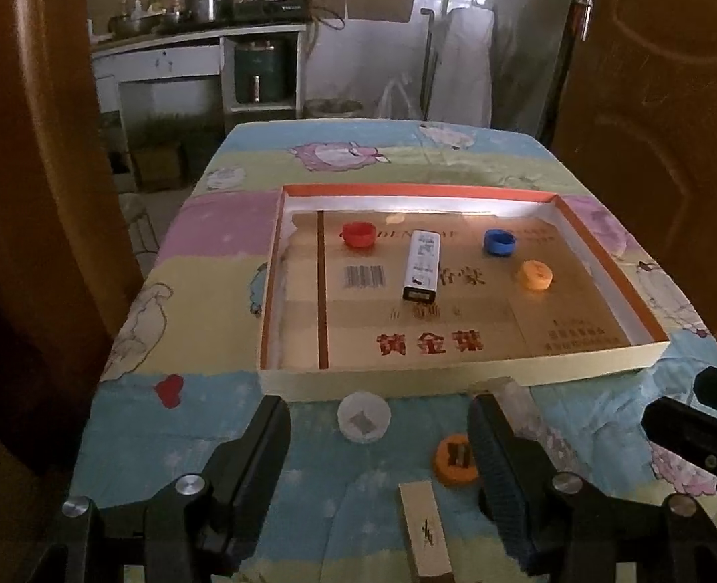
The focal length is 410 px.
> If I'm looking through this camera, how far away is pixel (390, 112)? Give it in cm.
133.5 cm
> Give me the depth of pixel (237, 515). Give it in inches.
2.8 in
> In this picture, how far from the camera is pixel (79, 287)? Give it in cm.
23.8 cm
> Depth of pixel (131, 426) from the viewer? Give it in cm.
21.8 cm
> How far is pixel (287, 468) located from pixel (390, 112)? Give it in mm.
1345 mm
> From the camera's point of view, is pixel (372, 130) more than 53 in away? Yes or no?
no
